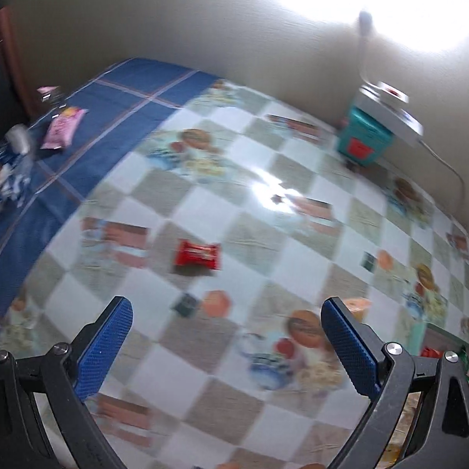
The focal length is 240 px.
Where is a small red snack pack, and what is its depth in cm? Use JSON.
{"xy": [198, 254], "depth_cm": 24.8}
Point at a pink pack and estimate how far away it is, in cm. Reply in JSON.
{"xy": [63, 129], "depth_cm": 29.0}
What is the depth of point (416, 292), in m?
0.267
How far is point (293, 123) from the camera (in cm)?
38.2
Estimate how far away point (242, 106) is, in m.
0.386
